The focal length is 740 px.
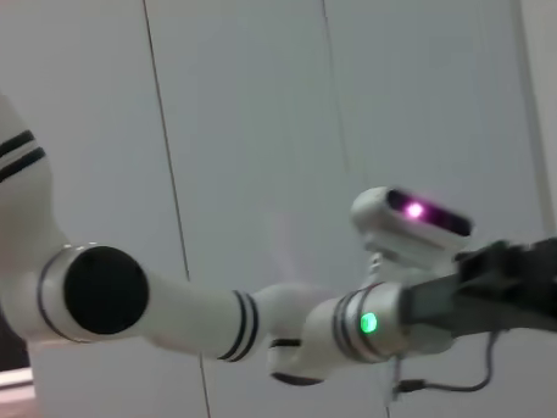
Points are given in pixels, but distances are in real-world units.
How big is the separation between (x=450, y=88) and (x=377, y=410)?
689 mm

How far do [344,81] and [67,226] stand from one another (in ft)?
2.229

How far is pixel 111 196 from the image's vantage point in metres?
1.645

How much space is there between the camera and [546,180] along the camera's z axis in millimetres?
1473

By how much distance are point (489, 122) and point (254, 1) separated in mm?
566

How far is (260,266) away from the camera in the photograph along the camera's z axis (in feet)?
5.192

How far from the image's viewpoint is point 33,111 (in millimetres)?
1682

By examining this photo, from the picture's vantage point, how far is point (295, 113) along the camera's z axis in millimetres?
1592

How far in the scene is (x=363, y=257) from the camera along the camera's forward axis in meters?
1.545

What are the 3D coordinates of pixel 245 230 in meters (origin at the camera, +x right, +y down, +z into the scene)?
(-0.071, 0.047, 1.594)

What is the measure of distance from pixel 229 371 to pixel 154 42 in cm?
73.4

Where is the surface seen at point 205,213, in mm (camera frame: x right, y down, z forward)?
(-158, 11, 1611)

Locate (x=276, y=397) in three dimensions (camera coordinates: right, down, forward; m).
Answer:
(-0.005, 0.400, 1.554)

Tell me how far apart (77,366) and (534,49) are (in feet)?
3.765

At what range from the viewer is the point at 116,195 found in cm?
164.3

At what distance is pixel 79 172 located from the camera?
1.658 m

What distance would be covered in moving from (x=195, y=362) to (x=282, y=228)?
1.117 feet

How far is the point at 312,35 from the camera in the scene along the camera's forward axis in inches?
62.74
